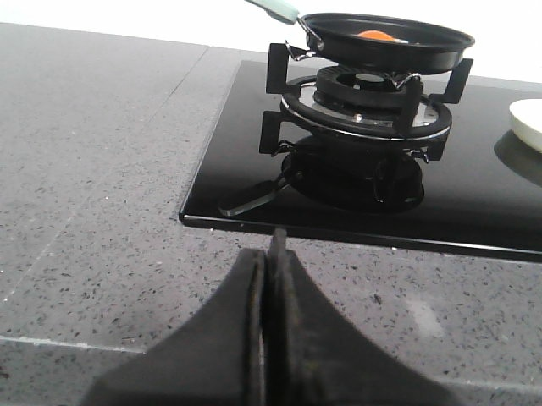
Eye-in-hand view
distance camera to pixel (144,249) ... 219 mm
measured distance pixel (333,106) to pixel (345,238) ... 199 mm
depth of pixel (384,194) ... 290 mm
